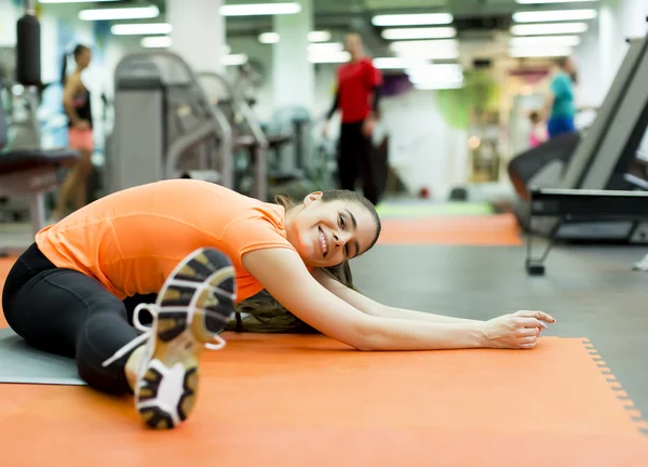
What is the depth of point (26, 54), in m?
3.90
